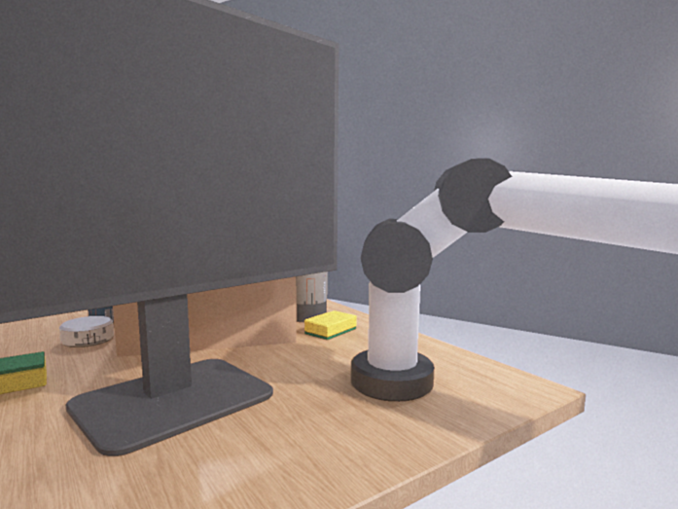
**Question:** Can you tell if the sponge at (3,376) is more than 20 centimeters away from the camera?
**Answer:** yes

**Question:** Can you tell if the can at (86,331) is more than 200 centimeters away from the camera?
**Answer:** no

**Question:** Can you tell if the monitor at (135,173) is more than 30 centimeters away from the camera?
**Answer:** yes

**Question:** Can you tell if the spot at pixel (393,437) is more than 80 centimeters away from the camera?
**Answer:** no

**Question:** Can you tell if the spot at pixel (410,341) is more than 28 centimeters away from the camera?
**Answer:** yes

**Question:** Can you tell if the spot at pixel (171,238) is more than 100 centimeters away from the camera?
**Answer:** no

